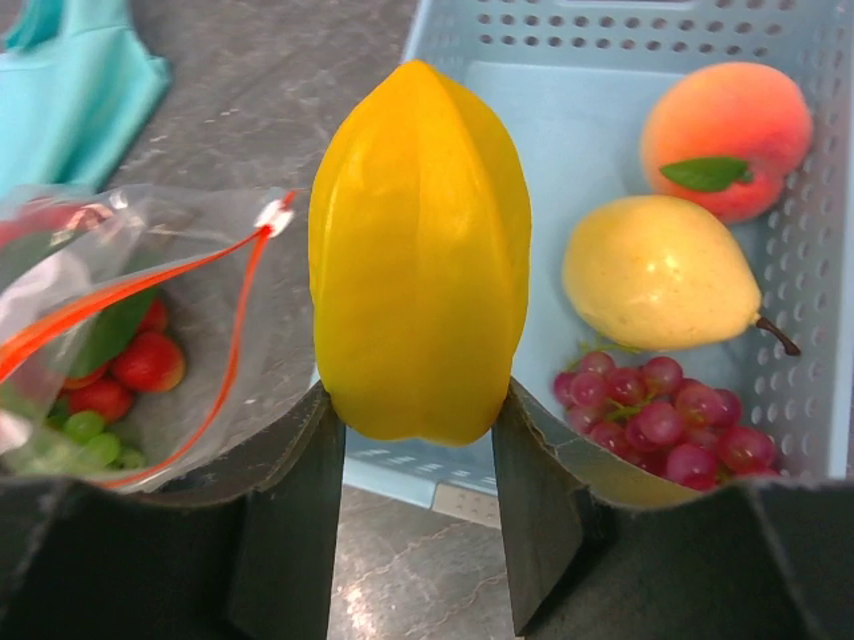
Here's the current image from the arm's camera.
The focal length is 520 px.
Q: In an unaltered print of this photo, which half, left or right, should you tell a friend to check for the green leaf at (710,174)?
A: Right
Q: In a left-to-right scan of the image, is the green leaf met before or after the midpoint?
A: After
